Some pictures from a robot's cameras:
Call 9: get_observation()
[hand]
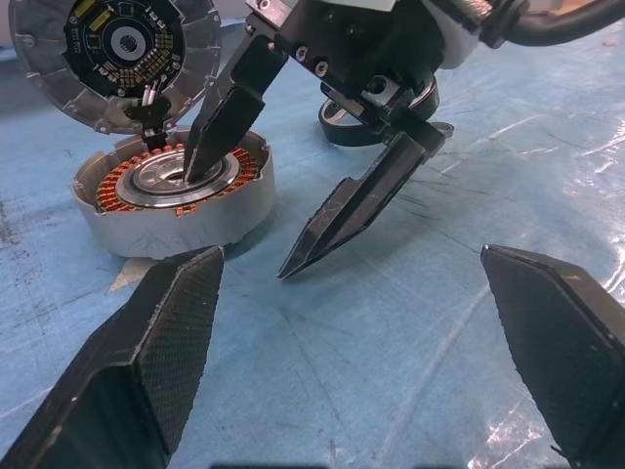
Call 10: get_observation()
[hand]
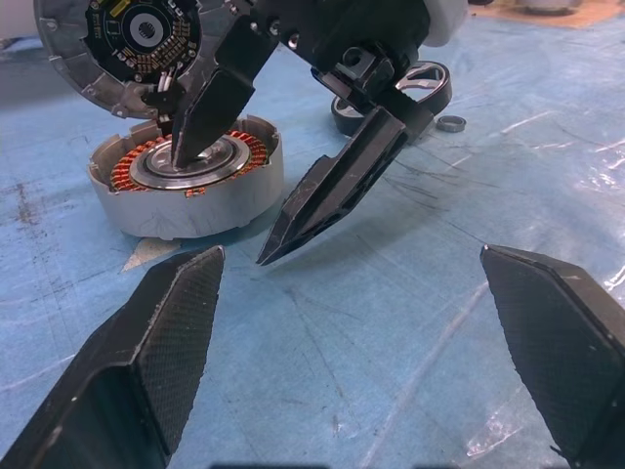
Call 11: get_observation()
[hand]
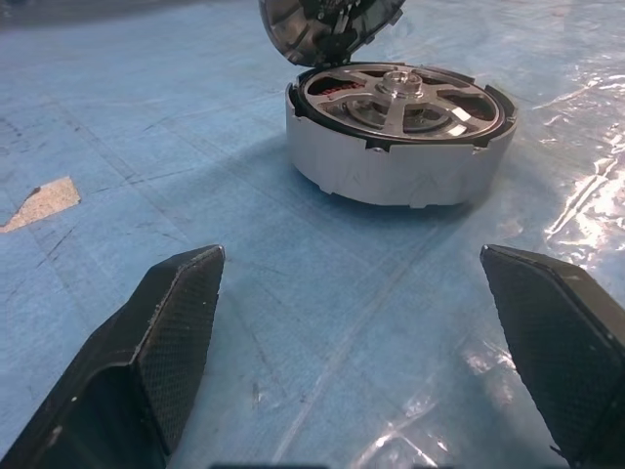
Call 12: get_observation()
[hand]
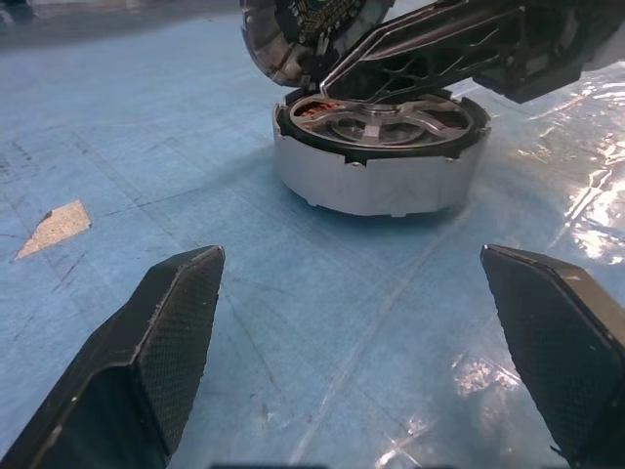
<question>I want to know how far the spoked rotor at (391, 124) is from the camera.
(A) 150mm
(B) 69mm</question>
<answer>A</answer>
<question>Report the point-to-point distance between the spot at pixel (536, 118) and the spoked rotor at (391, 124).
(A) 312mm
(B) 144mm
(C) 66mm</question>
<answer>B</answer>
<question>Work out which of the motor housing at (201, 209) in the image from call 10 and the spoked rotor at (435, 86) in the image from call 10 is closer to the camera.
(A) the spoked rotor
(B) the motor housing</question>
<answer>B</answer>
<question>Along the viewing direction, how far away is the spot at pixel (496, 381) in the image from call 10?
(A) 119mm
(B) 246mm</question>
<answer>A</answer>
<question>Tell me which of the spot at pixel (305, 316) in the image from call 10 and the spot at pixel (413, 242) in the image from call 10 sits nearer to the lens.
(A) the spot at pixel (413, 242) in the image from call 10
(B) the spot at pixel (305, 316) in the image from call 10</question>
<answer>B</answer>
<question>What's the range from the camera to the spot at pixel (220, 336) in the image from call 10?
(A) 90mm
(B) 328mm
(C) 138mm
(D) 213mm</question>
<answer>C</answer>
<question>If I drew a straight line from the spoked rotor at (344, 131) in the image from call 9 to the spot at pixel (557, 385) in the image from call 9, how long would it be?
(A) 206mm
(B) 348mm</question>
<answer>A</answer>
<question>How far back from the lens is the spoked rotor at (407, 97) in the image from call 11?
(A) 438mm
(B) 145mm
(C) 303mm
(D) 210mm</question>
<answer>B</answer>
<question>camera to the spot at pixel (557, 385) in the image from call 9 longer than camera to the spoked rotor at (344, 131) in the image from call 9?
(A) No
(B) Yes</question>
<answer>A</answer>
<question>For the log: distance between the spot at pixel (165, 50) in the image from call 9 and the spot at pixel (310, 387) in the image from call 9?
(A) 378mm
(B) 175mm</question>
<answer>B</answer>
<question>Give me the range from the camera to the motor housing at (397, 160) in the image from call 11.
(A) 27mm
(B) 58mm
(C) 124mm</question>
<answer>C</answer>
